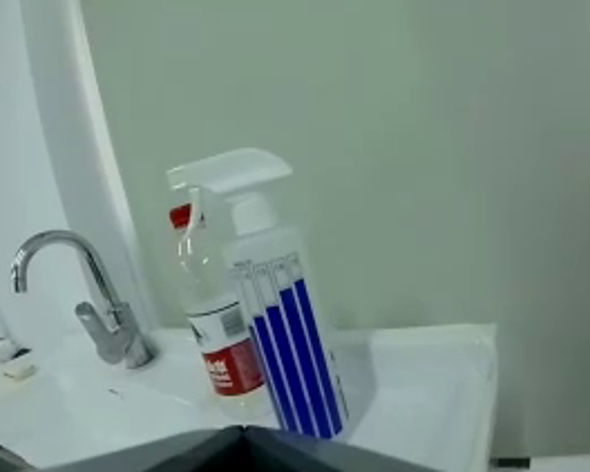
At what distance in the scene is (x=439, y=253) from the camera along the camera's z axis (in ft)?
1.46

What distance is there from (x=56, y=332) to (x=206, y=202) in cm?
103.8

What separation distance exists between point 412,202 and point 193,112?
0.43m

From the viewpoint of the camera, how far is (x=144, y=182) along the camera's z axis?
2.399 ft

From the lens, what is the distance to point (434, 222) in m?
0.44

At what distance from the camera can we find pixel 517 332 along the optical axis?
41.1 centimetres

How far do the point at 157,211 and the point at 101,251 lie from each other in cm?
17.6

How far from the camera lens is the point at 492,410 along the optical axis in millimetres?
216

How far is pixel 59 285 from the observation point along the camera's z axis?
0.79m

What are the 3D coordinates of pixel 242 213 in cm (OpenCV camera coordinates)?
(-3.6, -1.6, 23.4)

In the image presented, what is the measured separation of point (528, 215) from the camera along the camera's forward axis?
37.8 centimetres

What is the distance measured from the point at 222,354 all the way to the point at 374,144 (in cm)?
33.4

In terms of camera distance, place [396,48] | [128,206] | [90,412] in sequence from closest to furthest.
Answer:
[396,48] → [90,412] → [128,206]

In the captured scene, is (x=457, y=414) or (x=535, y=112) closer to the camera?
(x=457, y=414)

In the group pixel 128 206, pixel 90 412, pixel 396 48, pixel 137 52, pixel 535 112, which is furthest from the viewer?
pixel 128 206

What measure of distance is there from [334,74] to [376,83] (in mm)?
64

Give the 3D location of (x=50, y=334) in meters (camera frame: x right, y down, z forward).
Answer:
(-0.862, 0.347, 0.975)

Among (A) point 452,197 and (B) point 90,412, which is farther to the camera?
(B) point 90,412

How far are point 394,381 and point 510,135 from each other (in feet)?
1.01

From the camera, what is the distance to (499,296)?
1.368 feet

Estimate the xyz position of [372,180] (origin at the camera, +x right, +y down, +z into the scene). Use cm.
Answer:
(10.8, -7.8, 47.2)

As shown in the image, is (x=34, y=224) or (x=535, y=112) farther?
(x=34, y=224)

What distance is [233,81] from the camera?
546mm
